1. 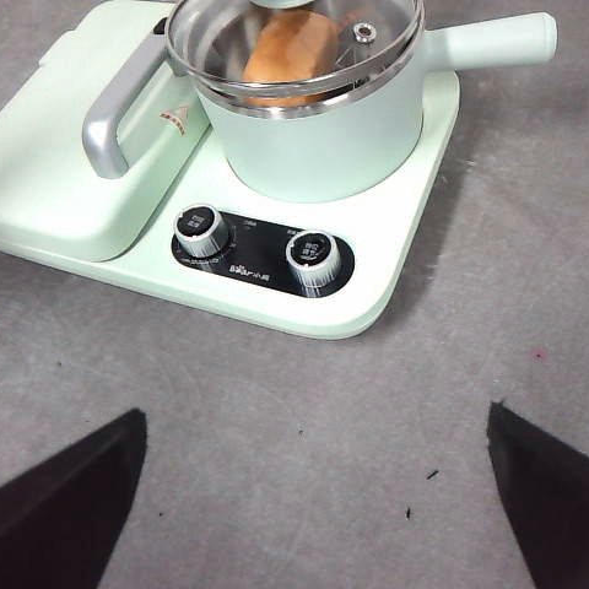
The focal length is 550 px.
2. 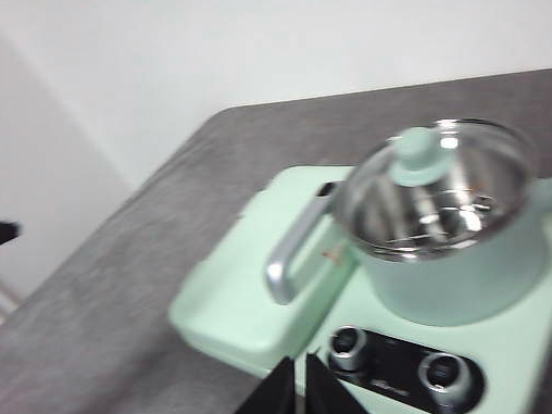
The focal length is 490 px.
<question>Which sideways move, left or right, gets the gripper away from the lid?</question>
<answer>Left.</answer>
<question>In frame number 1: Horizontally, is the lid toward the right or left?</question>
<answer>Left.</answer>
